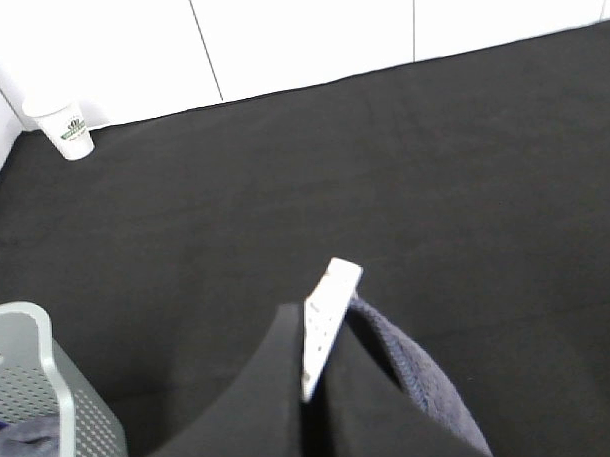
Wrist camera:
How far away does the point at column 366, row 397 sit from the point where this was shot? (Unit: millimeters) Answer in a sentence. From where the picture was taken, the point at column 366, row 397 is about 78 mm away.
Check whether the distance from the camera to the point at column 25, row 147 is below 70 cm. no
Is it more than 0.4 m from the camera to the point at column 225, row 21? yes
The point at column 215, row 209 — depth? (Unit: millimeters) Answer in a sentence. The camera sees the point at column 215, row 209 at a depth of 760 mm.
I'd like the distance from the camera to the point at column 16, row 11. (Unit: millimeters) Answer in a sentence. Along the camera's viewing axis, the point at column 16, row 11 is 834 mm out.
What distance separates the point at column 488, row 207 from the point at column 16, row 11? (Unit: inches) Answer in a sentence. The 3D distance between the point at column 488, row 207 and the point at column 16, row 11 comes to 32.7 in.
